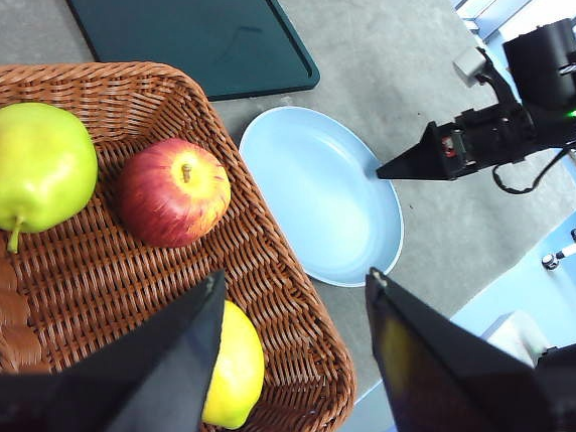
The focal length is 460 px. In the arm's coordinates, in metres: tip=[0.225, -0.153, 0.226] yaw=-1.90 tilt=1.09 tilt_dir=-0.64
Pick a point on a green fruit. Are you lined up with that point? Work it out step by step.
Green fruit: pixel (30, 150)
Where the gripper would land if lowered straight down: (113, 420)
Error right in the image ≈ -0.091 m
Error up in the image ≈ 0.112 m
Image right, in the arm's axes = (cos(yaw), sin(yaw)) = (cos(-1.90), sin(-1.90)) = (-0.323, -0.946)
Image up, in the arm's axes = (-sin(yaw), cos(yaw)) = (0.946, -0.323)
Move = error right * image right + error up * image up = -0.091 * (-0.323, -0.946) + 0.112 * (0.946, -0.323) = (0.135, 0.050) m
Target = tip + move = (0.225, -0.153) + (0.135, 0.050) = (0.360, -0.103) m
Length of the move = sqrt(0.135^2 + 0.050^2) = 0.144 m
Lined up (within 0.02 m)? 0.144 >= 0.02, so no
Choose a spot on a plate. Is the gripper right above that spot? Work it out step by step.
Plate: pixel (336, 213)
Where the gripper would land if lowered straight down: (113, 420)
Error right in the image ≈ 0.181 m
Error up in the image ≈ 0.216 m
Image right, in the arm's axes = (cos(yaw), sin(yaw)) = (cos(-1.90), sin(-1.90)) = (-0.323, -0.946)
Image up, in the arm's axes = (-sin(yaw), cos(yaw)) = (0.946, -0.323)
Move = error right * image right + error up * image up = 0.181 * (-0.323, -0.946) + 0.216 * (0.946, -0.323) = (0.146, -0.241) m
Target = tip + move = (0.225, -0.153) + (0.146, -0.241) = (0.371, -0.394) m
Length of the move = sqrt(0.146^2 + (-0.241)^2) = 0.282 m
Lined up (within 0.02 m)? 0.282 >= 0.02, so no
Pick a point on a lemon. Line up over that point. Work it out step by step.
Lemon: pixel (239, 372)
Where the gripper would land if lowered straight down: (113, 420)
Error right in the image ≈ 0.053 m
Error up in the image ≈ 0.021 m
Image right, in the arm's axes = (cos(yaw), sin(yaw)) = (cos(-1.90), sin(-1.90)) = (-0.323, -0.946)
Image up, in the arm's axes = (-sin(yaw), cos(yaw)) = (0.946, -0.323)
Move = error right * image right + error up * image up = 0.053 * (-0.323, -0.946) + 0.021 * (0.946, -0.323) = (0.003, -0.057) m
Target = tip + move = (0.225, -0.153) + (0.003, -0.057) = (0.228, -0.210) m
Length of the move = sqrt(0.003^2 + (-0.057)^2) = 0.057 m
Lined up already (within 0.02 m)? 0.057 >= 0.02, so no
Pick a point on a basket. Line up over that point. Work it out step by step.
Basket: pixel (82, 281)
Where the gripper would land if lowered straight down: (113, 420)
Error right in the image ≈ -0.041 m
Error up in the image ≈ 0.077 m
Image right, in the arm's axes = (cos(yaw), sin(yaw)) = (cos(-1.90), sin(-1.90)) = (-0.323, -0.946)
Image up, in the arm's axes = (-sin(yaw), cos(yaw)) = (0.946, -0.323)
Move = error right * image right + error up * image up = -0.041 * (-0.323, -0.946) + 0.077 * (0.946, -0.323) = (0.086, 0.014) m
Target = tip + move = (0.225, -0.153) + (0.086, 0.014) = (0.311, -0.139) m
Length of the move = sqrt(0.086^2 + 0.014^2) = 0.087 m
Lined up already (within 0.02 m)? 0.087 >= 0.02, so no
